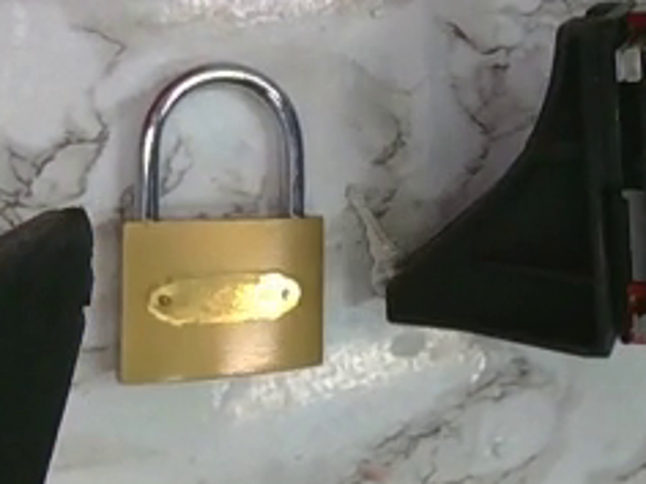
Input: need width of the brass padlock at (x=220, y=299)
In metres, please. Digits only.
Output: 0.063
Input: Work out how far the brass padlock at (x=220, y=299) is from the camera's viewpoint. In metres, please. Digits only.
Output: 0.337
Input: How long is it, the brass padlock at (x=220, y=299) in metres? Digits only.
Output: 0.099
